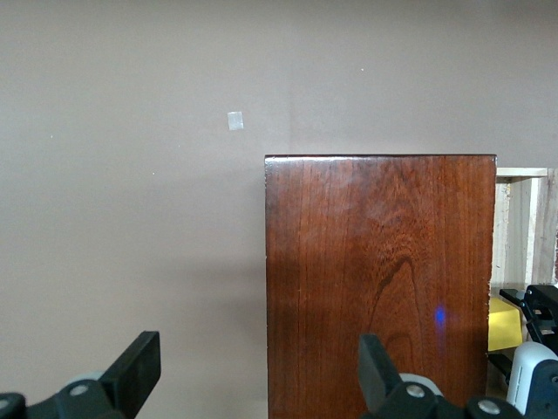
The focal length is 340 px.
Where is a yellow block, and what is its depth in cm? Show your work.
Location: (504, 318)
Endpoints: (505, 302), (505, 347)
Span in the image = 347 − 302 = 45 px
Physical span ≈ 5.6 cm
Distance from the camera = focal length × physical span ÷ span in the image = 340 × 5.6 ÷ 45 = 42.3 cm
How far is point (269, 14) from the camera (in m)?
0.561
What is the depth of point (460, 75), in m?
0.569
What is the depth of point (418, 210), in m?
0.376
